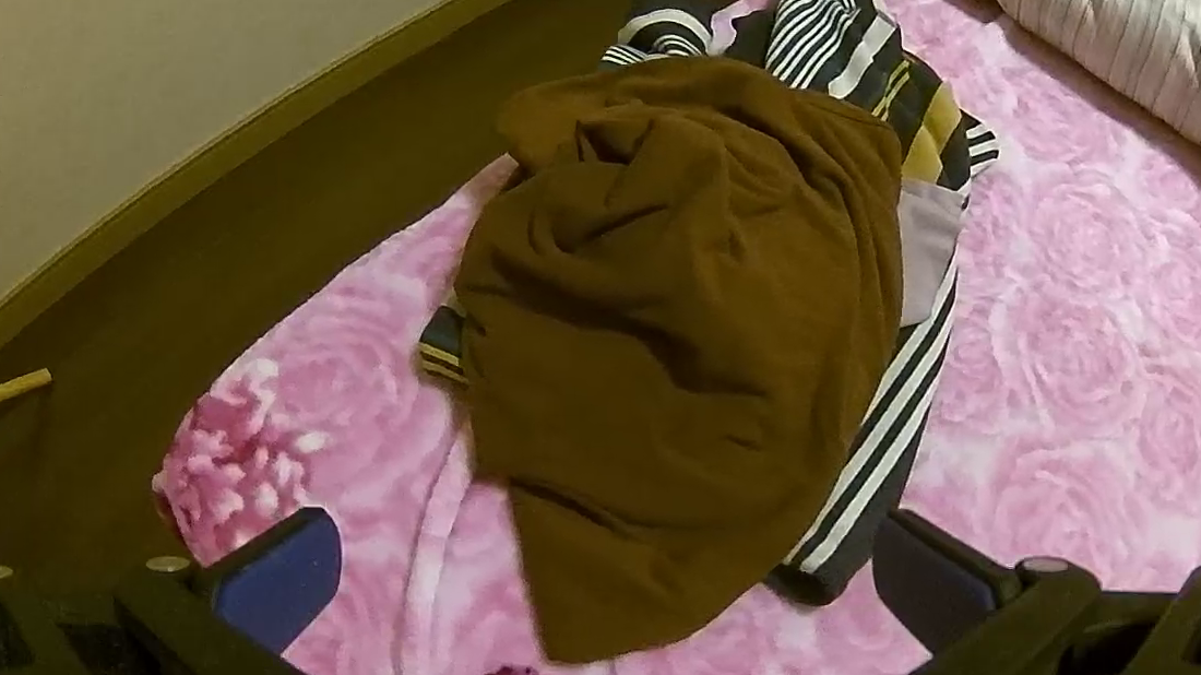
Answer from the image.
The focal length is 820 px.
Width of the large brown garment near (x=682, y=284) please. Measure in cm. 23.5 centimeters
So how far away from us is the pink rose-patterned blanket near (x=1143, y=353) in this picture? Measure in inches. It's about 21.0 inches away.
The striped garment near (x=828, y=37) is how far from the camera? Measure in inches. The striped garment near (x=828, y=37) sits about 22.0 inches away.
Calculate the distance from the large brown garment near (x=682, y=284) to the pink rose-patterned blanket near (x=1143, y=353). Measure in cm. Somewhere around 39.7 centimeters.
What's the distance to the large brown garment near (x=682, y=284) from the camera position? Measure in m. Maybe 0.399 meters.
